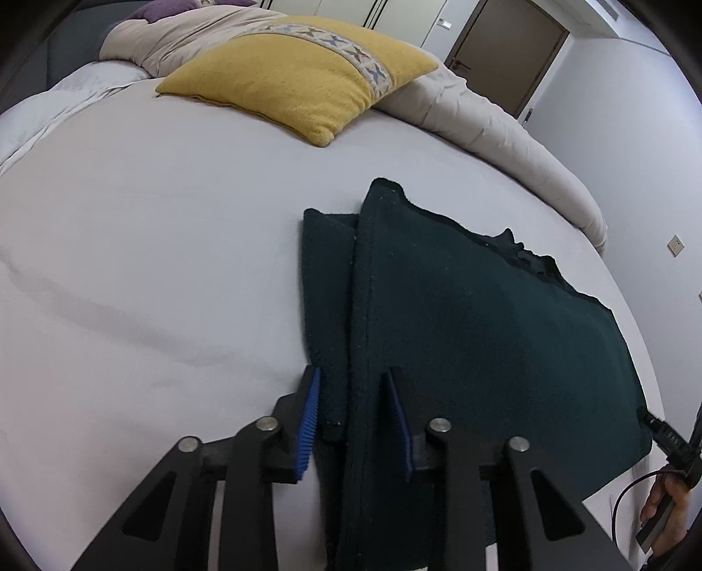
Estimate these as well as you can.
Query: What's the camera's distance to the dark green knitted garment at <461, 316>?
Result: 0.163 m
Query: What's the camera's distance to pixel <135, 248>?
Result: 0.126 m
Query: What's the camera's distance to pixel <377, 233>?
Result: 0.182 m
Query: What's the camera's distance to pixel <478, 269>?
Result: 0.204 m
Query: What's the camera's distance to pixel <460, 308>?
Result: 0.166 m
